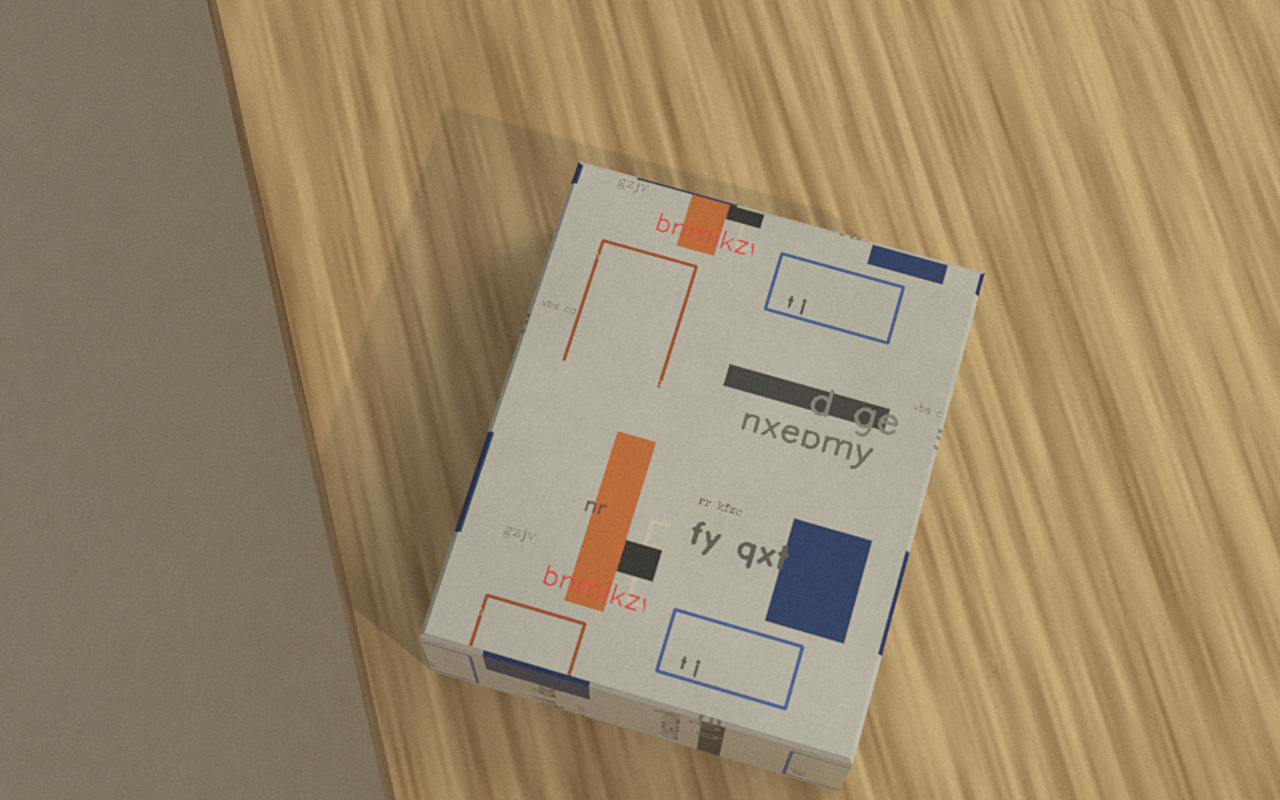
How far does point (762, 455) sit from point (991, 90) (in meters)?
0.101

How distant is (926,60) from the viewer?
0.457 m

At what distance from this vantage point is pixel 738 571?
39.4 cm

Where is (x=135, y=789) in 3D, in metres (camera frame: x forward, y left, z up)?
(1.092, 0.238, -0.184)

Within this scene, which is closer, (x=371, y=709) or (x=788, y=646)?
(x=788, y=646)

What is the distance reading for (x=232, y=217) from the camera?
118.6cm

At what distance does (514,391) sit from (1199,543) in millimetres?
130

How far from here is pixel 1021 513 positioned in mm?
428

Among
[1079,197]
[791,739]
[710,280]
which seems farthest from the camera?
[1079,197]

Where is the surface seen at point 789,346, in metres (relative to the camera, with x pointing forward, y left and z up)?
(0.407, -0.026, 0.009)

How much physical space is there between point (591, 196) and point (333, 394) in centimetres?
6.3

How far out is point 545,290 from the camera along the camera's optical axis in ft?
1.345

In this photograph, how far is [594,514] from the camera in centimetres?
39.7

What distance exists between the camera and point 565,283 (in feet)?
1.346

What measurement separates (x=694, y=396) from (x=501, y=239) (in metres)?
0.062

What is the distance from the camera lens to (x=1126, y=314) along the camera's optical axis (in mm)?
440
